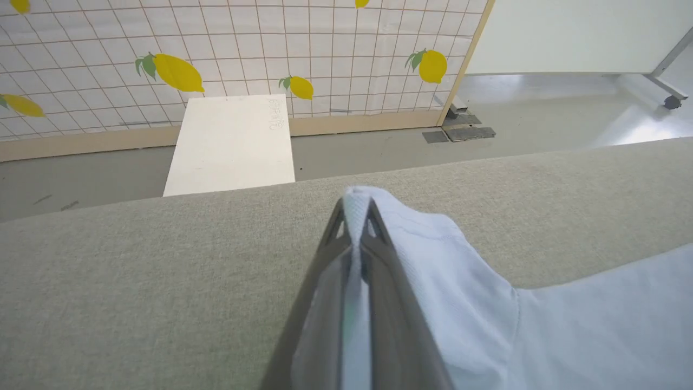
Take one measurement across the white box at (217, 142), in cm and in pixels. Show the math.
True span: about 22.6 cm
Edge pixels: (175, 147), (290, 136)
Span in the image = sqrt((290 - 175)^2 + (147 - 136)^2) = 116 px
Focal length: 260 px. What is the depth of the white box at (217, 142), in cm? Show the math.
Distance = focal length * true span / span in the image = 260 * 22.6 / 116 = 50.7 cm
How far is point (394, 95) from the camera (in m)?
0.716
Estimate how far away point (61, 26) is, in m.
0.440
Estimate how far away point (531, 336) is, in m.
0.140
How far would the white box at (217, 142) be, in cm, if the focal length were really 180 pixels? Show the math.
Distance = focal length * true span / span in the image = 180 * 22.6 / 116 = 35.1 cm
